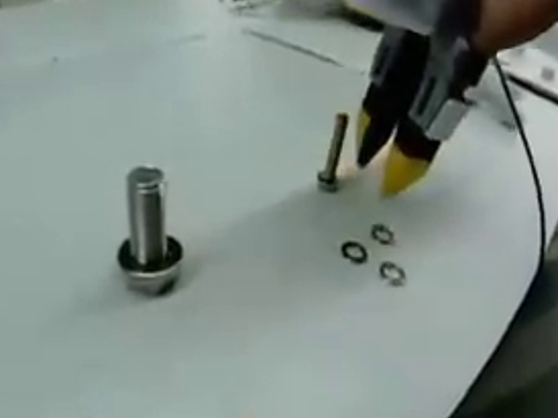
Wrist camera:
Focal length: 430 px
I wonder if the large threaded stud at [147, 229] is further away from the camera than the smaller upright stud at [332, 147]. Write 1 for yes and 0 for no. 0
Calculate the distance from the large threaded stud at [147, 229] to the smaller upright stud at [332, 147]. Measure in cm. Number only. 16
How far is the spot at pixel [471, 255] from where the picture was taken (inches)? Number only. 12
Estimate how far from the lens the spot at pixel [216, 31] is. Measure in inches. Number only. 27
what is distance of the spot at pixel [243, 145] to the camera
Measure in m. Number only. 0.38
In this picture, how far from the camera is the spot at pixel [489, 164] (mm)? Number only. 450
